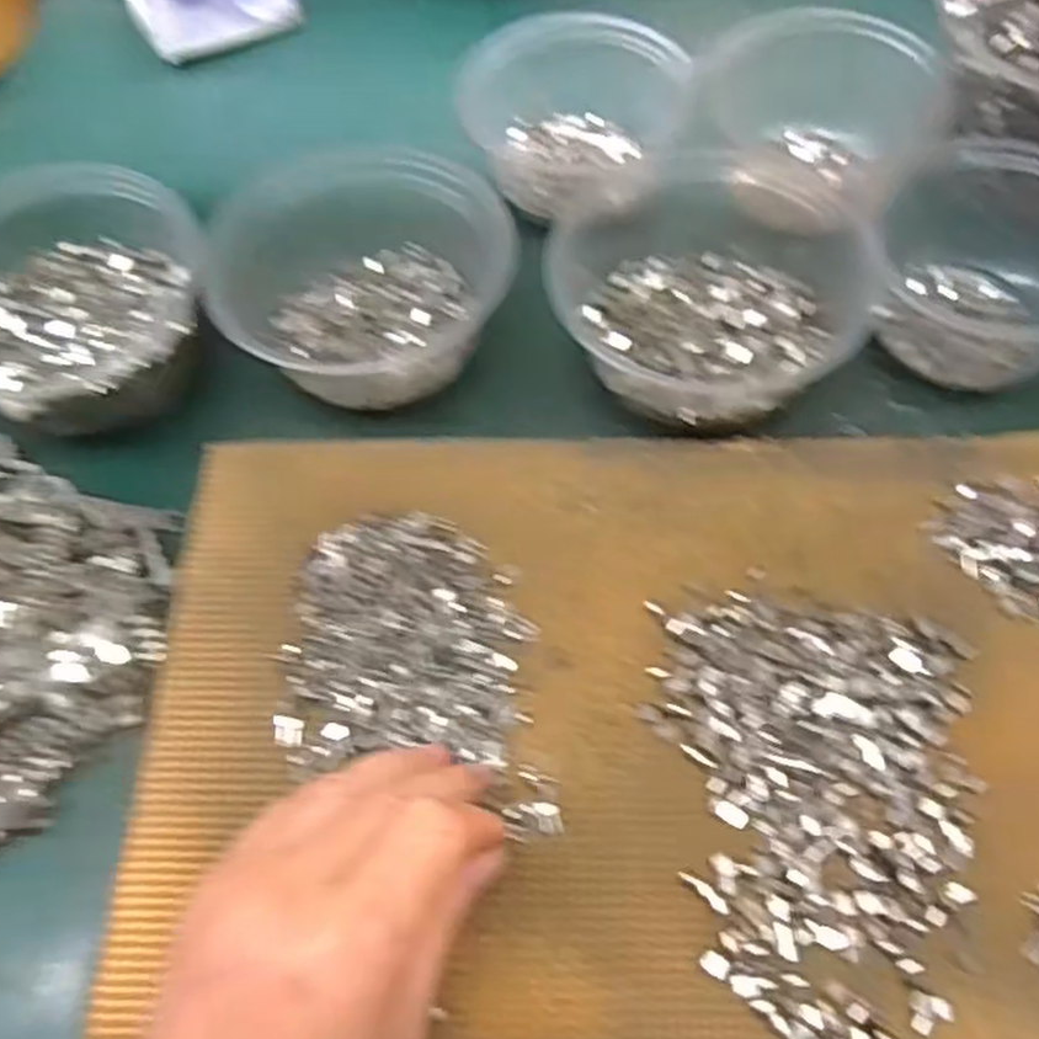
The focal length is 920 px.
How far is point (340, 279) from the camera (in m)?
0.400
